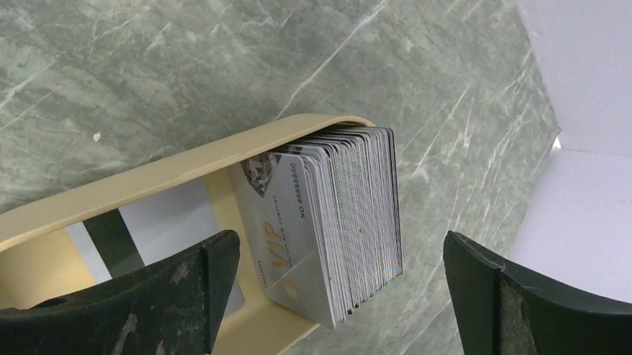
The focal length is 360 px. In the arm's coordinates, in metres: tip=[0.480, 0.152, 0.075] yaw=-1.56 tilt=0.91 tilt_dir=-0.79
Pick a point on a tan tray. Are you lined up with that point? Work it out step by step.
Tan tray: at (44, 271)
Where the gripper would land, going straight down: (327, 233)
Offset right in the image ≈ -0.095 m
Offset up in the image ≈ -0.005 m
Image right, in the arm's axes = (cos(yaw), sin(yaw)) = (cos(-1.56), sin(-1.56)) = (0.011, -1.000)
Image up, in the arm's axes = (-sin(yaw), cos(yaw)) = (1.000, 0.011)
Move = offset right × image right + offset up × image up = -0.095 × (0.011, -1.000) + (-0.005) × (1.000, 0.011) = (-0.006, 0.095) m
Target = tip + move = (0.480, 0.152) + (-0.006, 0.095) = (0.474, 0.247) m
Distance to move = √((-0.006)² + 0.095²) = 0.095 m
Lined up (within 0.02 m)? 0.095 ≥ 0.02, so no
